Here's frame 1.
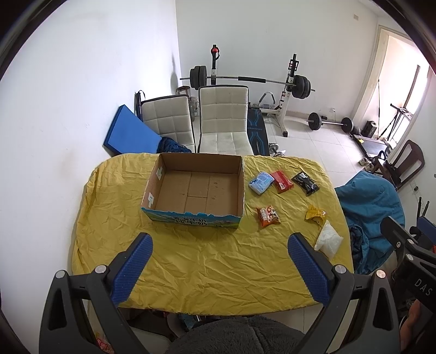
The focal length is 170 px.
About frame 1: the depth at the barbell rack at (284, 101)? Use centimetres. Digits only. 188.7
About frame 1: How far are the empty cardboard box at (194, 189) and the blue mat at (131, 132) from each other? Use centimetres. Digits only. 60.8
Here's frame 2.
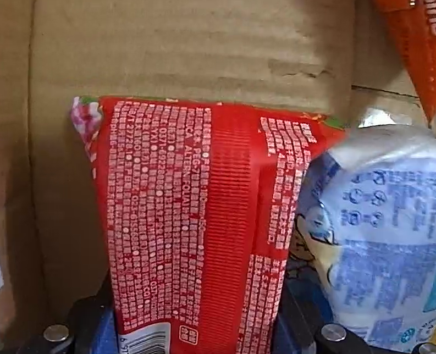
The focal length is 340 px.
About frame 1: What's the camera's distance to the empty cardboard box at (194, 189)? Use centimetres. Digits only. 62.8
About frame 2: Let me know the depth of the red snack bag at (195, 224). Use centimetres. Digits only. 7.7
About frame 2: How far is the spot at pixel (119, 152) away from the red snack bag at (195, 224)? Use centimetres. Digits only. 2.4
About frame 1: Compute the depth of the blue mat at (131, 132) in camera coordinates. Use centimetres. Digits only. 87.3
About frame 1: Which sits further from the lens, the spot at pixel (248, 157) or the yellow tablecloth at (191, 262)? spot at pixel (248, 157)
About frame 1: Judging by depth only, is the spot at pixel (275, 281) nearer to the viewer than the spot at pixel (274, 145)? yes
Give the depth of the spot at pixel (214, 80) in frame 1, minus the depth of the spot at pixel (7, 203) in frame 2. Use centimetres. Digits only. 161.8
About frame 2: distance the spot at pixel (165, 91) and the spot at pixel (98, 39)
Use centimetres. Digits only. 2.6
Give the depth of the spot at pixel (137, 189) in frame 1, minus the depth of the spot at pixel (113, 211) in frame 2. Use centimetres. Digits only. 56.0
